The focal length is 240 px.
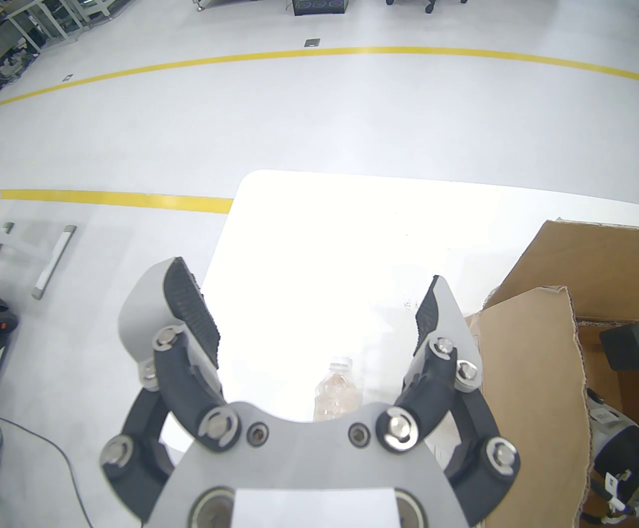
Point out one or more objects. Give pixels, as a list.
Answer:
- clear plastic bottle (339, 390)

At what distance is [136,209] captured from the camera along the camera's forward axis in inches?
55.49

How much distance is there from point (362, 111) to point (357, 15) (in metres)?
1.219

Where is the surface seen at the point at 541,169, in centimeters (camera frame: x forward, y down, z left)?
(114.9, -49.7, -119.2)

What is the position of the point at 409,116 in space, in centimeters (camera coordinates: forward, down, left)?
(137.5, -88.2, -57.9)

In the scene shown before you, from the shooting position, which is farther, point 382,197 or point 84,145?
point 84,145

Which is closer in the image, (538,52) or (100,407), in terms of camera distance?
(100,407)

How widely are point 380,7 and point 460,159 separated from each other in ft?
5.855

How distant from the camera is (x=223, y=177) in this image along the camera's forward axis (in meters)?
1.397

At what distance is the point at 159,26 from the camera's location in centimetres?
231.2

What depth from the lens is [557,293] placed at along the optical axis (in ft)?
0.482

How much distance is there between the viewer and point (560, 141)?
1.194m

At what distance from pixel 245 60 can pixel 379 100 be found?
3.847ft

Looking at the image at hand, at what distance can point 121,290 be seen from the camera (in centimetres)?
121.9

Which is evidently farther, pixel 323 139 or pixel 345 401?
pixel 323 139

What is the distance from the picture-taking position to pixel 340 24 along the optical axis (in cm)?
182.8

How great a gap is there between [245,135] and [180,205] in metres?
0.603

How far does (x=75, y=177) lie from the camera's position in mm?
1613
